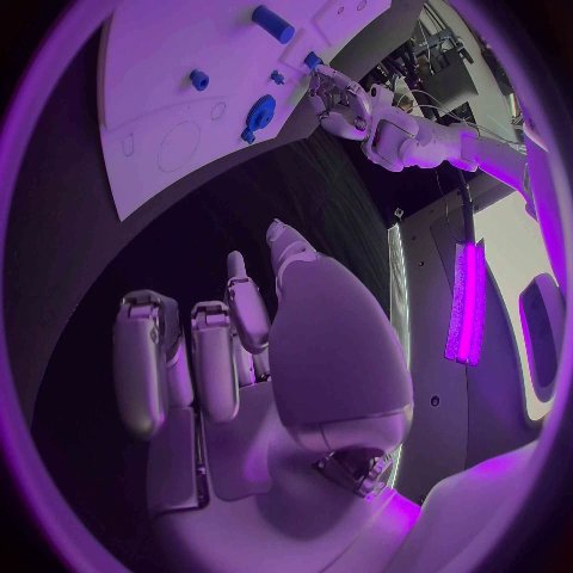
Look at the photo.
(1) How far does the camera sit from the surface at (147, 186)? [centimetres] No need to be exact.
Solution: 15 cm
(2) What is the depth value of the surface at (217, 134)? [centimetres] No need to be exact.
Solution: 19 cm
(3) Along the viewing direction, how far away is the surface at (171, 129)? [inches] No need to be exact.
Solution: 5 in
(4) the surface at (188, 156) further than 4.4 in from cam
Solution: yes
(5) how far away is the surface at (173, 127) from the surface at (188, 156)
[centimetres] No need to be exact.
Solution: 6 cm
